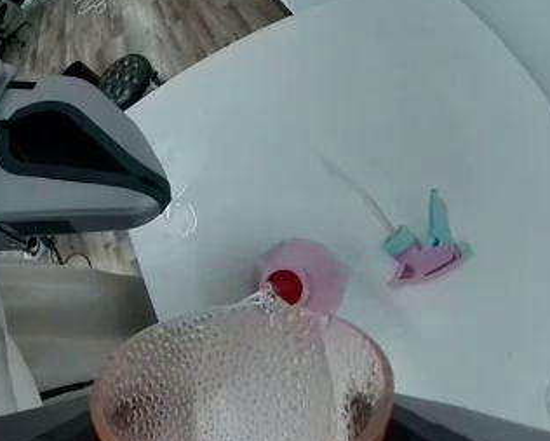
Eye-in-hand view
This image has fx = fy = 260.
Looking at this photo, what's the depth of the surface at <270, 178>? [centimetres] around 31.5cm
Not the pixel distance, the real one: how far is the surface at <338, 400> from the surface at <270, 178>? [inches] around 10.4in
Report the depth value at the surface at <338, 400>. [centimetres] around 7.7cm
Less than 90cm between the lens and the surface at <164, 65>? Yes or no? no
